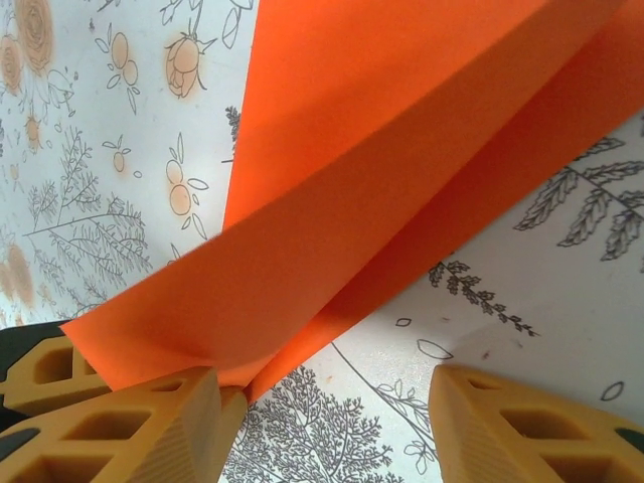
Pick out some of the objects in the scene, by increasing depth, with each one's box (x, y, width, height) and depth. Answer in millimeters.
- orange paper sheet: [247, 0, 397, 400]; 63 mm
- orange paper sheet: [63, 0, 559, 388]; 90 mm

